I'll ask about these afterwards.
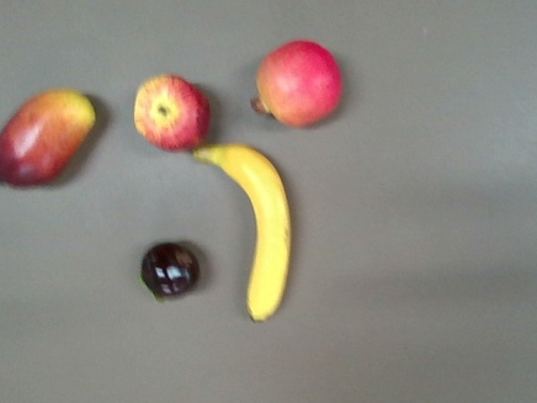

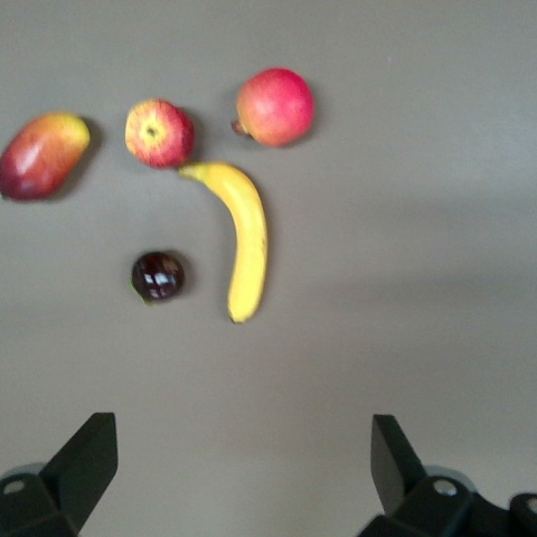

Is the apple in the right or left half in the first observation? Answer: left
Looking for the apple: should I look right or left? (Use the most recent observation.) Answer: left
